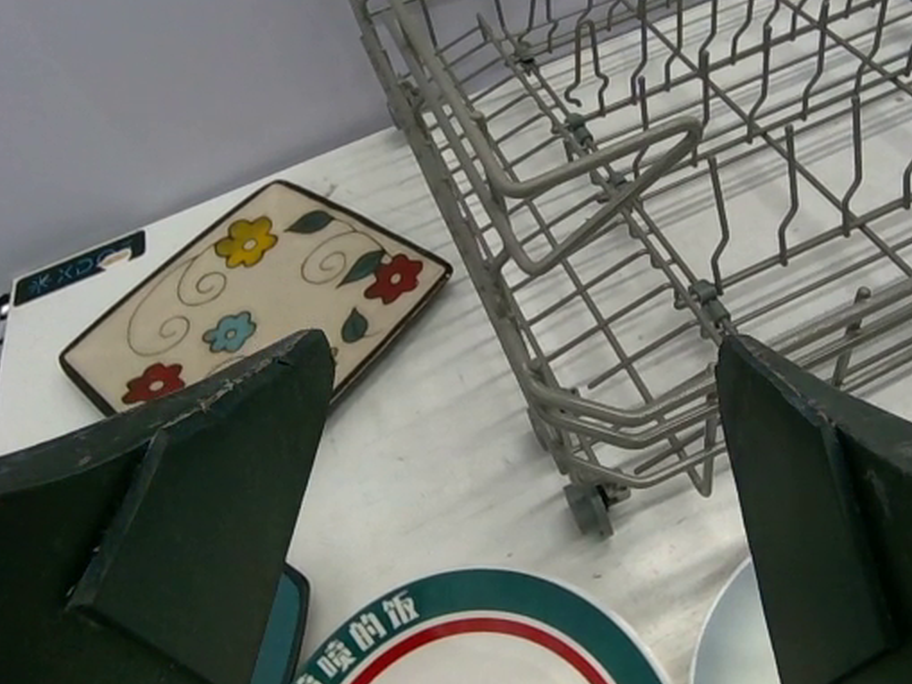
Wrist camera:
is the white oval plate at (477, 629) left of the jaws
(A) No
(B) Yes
(B)
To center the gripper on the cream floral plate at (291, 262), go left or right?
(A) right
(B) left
(B)
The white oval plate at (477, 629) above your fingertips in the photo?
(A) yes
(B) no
(B)
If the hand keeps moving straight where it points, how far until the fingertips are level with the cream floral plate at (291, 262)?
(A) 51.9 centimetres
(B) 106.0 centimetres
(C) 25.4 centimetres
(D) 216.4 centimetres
(C)
